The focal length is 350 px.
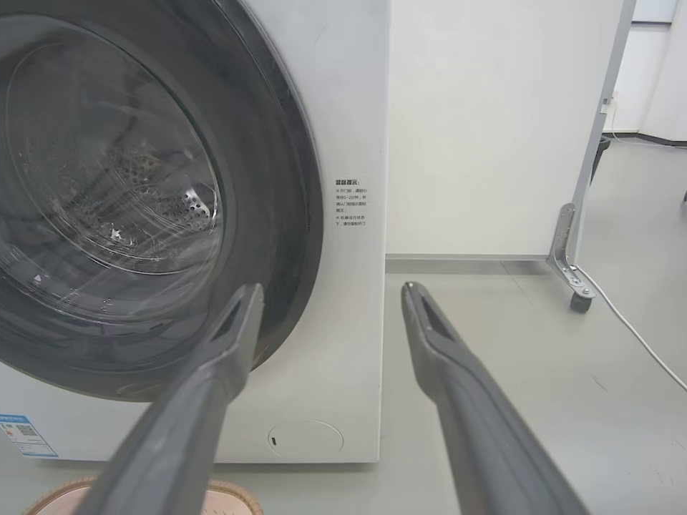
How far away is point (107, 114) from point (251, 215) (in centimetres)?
18.2

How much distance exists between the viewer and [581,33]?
80.4 centimetres

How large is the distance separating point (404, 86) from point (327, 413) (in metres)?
0.753

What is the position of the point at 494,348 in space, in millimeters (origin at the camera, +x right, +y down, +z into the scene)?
(362, 219, 827)

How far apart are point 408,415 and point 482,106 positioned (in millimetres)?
742

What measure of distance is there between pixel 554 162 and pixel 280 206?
0.895m

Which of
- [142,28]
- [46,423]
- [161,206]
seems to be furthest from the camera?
[46,423]

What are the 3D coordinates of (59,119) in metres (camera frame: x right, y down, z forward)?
(-0.284, -0.139, 0.355)

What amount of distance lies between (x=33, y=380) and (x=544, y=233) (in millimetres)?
1184

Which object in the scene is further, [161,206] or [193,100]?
[161,206]

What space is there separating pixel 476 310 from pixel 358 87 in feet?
2.650

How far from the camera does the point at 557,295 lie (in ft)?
3.352

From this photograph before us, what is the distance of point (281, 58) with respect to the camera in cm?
30.3

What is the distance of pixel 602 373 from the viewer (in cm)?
73.5

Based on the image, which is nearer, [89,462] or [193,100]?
[193,100]

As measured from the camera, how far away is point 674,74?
2.840 m

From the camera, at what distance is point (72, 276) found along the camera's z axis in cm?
41.7

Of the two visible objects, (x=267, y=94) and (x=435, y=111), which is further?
(x=435, y=111)

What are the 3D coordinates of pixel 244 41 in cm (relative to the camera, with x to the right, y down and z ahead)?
(-7.3, -15.8, 26.8)

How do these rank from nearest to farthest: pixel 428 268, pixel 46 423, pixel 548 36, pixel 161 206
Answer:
pixel 161 206
pixel 46 423
pixel 548 36
pixel 428 268

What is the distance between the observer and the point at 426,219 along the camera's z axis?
101.6 cm

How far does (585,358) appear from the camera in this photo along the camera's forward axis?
778 millimetres

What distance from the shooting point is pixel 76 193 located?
393 millimetres
